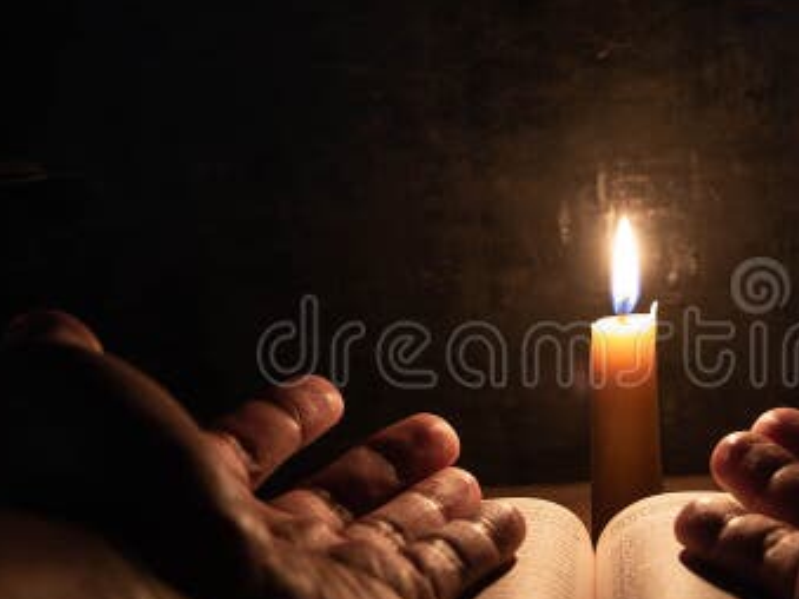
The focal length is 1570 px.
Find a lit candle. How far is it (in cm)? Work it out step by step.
Pixel: (625, 390)
Endpoints: (597, 534), (628, 220)
Size in pixels = √((628 − 597)² + (534 − 220)²) = 316 px
Real size ≈ 16.1 cm
Depth = focal length × real size / size in pixels = 1570 × 16.1 / 316 = 80.0 cm
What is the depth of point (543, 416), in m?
0.94
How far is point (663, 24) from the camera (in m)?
0.88
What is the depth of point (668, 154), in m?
0.90
